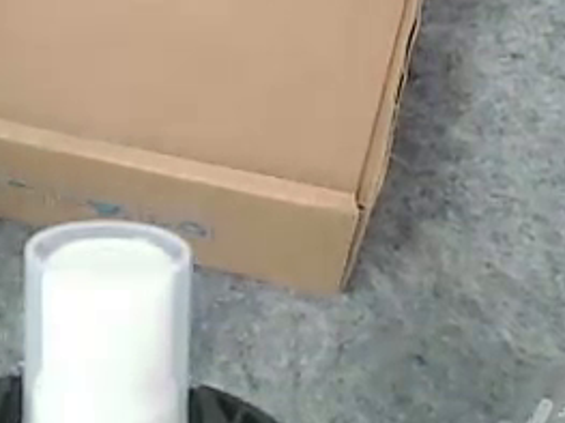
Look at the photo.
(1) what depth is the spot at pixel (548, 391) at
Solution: around 31 cm
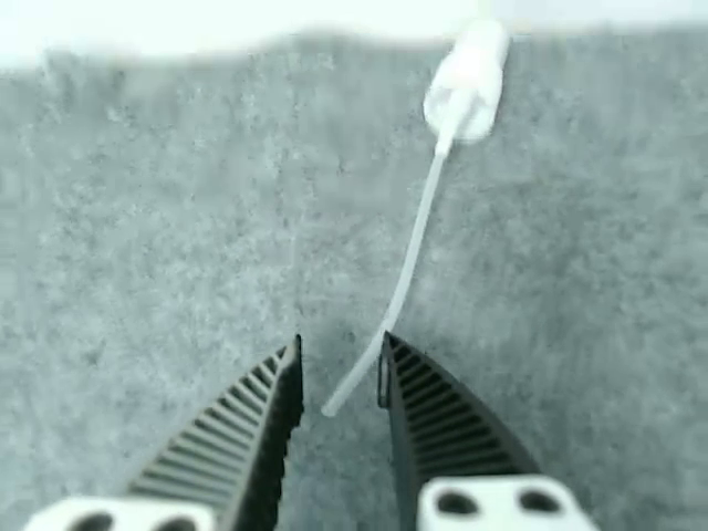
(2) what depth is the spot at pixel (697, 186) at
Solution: around 15 cm
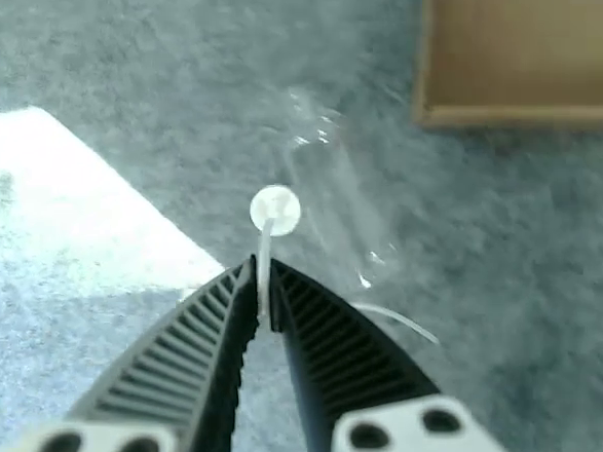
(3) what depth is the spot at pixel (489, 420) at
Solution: around 26 cm
